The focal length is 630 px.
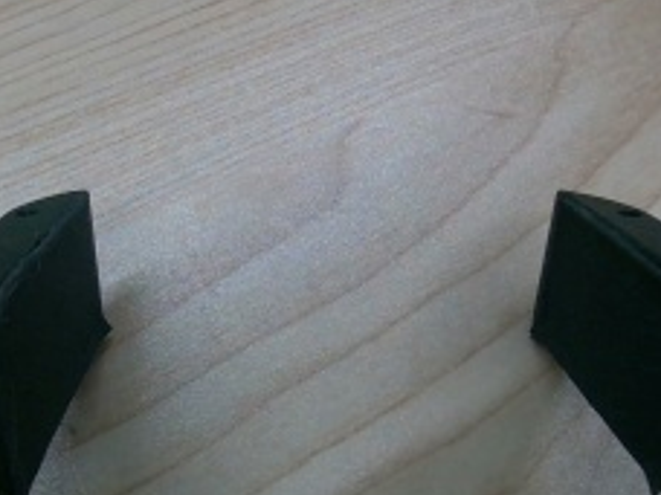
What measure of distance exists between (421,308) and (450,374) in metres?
0.012

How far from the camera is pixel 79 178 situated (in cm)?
11.2

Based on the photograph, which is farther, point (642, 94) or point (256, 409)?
point (642, 94)

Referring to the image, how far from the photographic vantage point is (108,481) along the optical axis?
91 millimetres

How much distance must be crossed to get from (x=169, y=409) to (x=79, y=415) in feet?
0.046

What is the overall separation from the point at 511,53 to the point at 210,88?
0.062 m

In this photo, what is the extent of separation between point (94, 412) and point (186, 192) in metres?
0.041

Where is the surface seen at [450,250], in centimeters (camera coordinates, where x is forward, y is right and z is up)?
(11.2, 2.1, -0.1)

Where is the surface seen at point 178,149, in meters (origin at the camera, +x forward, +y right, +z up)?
(0.116, -0.029, 0.018)

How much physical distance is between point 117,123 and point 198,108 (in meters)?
0.016

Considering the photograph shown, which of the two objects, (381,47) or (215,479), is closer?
(215,479)

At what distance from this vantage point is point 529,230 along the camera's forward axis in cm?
11.5

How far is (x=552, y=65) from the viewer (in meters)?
0.133

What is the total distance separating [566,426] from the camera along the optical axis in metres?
0.101

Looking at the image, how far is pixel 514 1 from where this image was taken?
0.139 m

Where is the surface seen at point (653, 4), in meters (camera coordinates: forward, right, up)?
(0.142, 0.070, 0.053)

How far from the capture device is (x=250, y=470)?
0.093m

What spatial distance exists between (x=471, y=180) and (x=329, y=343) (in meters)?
0.041

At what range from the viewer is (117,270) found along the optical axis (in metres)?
0.105

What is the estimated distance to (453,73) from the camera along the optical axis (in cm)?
12.9

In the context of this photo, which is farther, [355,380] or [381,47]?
[381,47]
